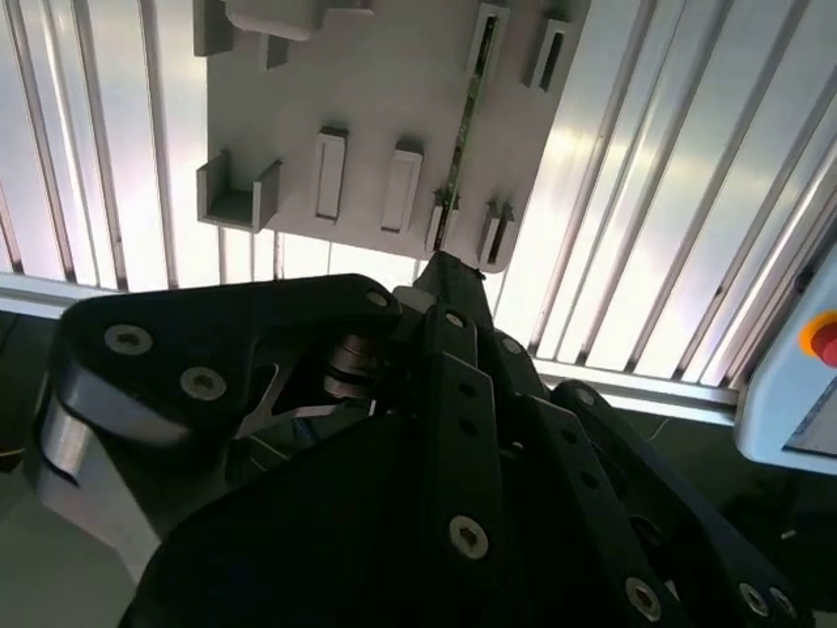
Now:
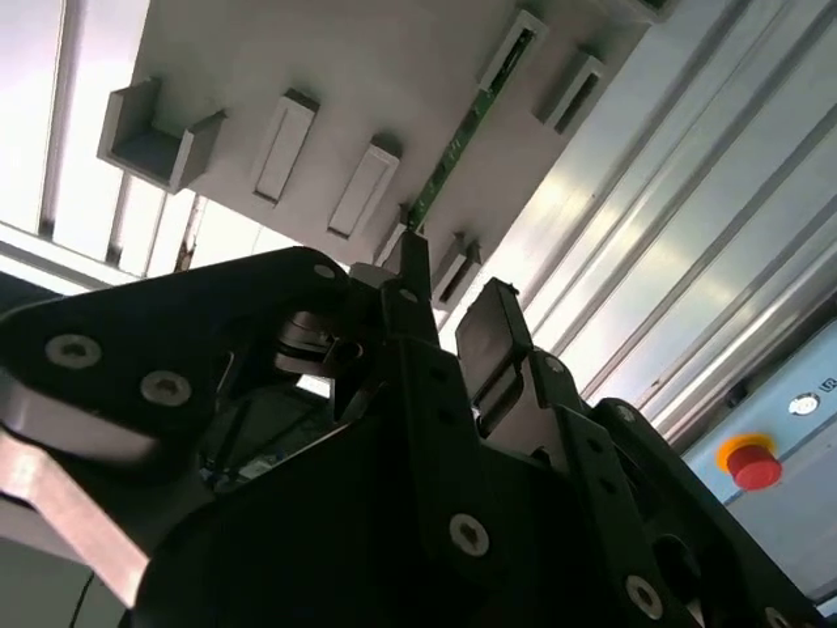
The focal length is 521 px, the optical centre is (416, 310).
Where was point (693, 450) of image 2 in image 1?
[775, 344]
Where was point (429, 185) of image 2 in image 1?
[453, 168]
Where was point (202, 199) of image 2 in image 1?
[280, 235]
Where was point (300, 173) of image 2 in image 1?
[348, 190]
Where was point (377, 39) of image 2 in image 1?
[378, 66]
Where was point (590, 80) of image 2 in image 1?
[557, 39]
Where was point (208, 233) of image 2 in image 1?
[291, 262]
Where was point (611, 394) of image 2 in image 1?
[678, 311]
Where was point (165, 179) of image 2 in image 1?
[249, 223]
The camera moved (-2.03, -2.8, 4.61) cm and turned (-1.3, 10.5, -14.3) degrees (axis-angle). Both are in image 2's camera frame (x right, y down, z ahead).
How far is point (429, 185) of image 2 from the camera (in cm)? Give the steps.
Same point in image 1: (453, 168)
Lens distortion: small
Corrected for the turn = (453, 168) rotated by (1.3, -10.5, 14.3) degrees = (394, 157)
Parallax in x = 394 - 429 = -35 px
Pixels from centre = 394 - 416 = -22 px
Depth = (focal length * move right - pixels from centre * move ahead) / parallax = (521 * (-2.03) - (-22) * 4.61) / (-35) = (-1057.63 - (-101.42)) / (-35) = -956.21 / (-35) = 27.3 cm
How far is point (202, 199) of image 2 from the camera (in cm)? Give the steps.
Same point in image 1: (280, 235)
Lens distortion: small
Corrected for the turn = (280, 235) rotated by (1.3, -10.5, 14.3) degrees = (198, 172)
Parallax in y = 172 - 199 = -27 px
Pixels from centre = 172 - 310 = -138 px
Depth = (focal length * move down - pixels from centre * move ahead) / parallax = (521 * (-2.8) - (-138) * 4.61) / (-27) = (-1458.8 - (-636.18)) / (-27) = -822.62 / (-27) = 30.5 cm
